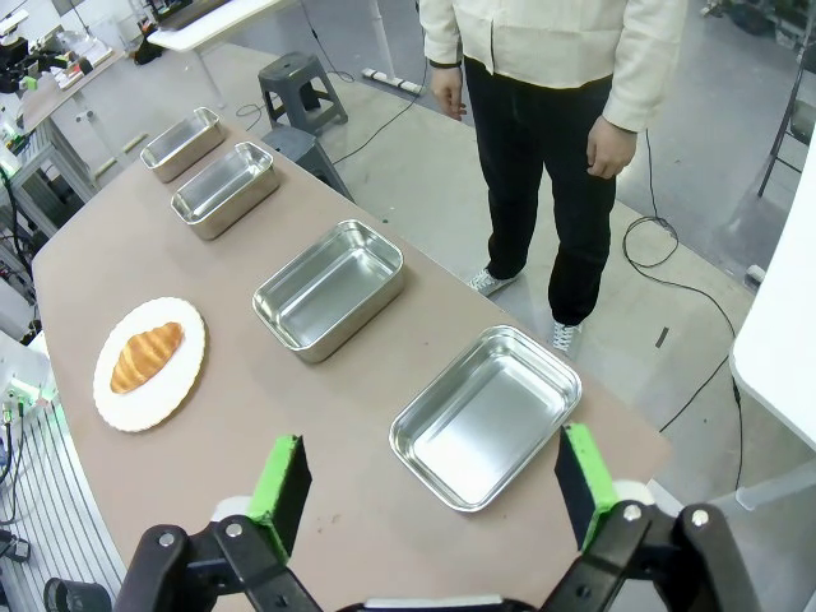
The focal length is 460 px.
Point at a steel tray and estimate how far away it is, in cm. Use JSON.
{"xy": [491, 411], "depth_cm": 50.1}
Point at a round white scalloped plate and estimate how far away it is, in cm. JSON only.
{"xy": [137, 411], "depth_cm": 57.1}
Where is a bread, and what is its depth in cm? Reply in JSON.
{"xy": [148, 351], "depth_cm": 59.6}
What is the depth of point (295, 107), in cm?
212.2
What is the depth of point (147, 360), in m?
0.588
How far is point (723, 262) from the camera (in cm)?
149.6
